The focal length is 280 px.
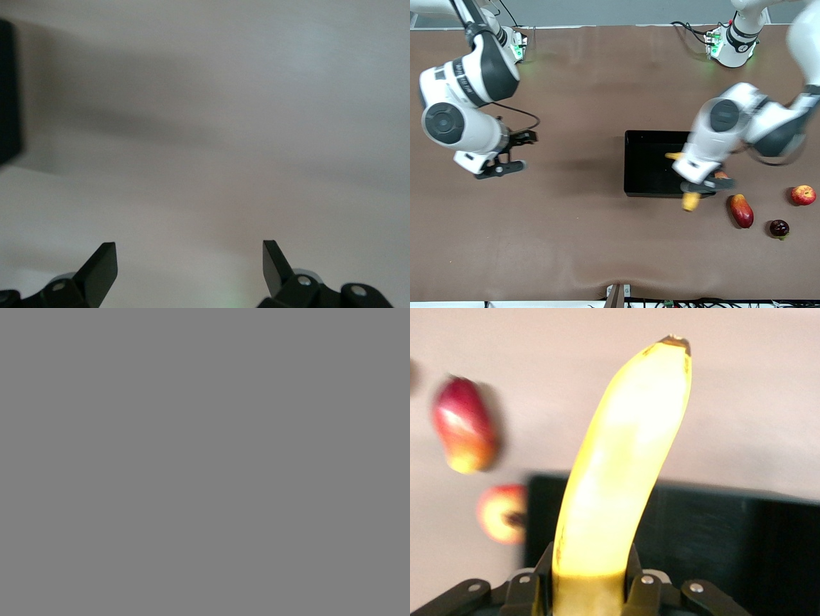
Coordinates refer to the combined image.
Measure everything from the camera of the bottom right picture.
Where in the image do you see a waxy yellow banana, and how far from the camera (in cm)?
[621,467], 11.0 cm

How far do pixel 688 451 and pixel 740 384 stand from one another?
108 mm

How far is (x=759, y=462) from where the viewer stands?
364 millimetres

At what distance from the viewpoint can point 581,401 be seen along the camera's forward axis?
368 millimetres

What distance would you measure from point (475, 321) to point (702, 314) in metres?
0.30

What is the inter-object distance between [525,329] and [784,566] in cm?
43.7

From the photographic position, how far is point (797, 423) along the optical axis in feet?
1.17

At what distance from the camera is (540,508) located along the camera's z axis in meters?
0.33

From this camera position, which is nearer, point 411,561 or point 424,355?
point 424,355

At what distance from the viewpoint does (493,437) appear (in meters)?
0.35

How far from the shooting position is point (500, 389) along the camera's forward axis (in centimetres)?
37.1

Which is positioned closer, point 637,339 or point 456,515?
point 637,339

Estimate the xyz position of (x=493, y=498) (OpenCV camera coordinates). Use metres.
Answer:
(-0.149, 0.044, 0.332)

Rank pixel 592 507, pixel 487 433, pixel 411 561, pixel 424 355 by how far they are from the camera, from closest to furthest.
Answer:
pixel 592 507, pixel 487 433, pixel 424 355, pixel 411 561

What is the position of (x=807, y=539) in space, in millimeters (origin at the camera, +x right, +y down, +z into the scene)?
(210, 84, 303)

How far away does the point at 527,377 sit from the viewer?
36.8cm

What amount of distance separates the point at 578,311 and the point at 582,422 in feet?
0.47

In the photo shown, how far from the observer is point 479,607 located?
0.339 feet
